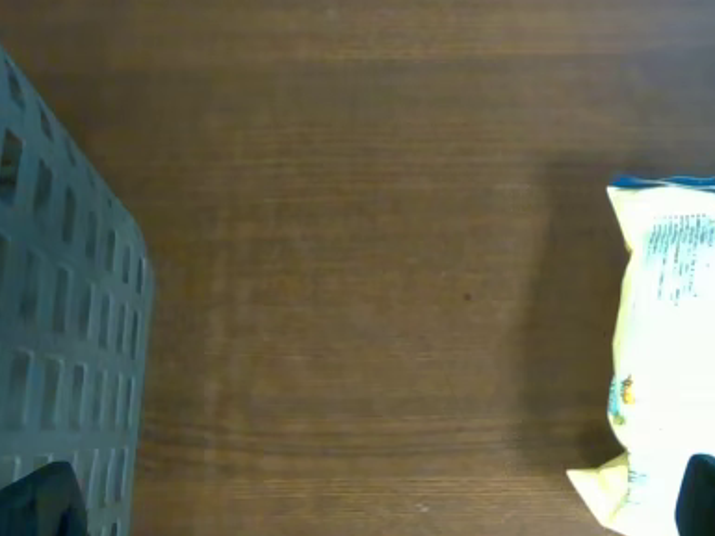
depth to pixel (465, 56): 0.428m
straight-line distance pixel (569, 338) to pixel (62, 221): 0.284m
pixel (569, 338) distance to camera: 0.367m
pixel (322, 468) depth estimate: 0.360m
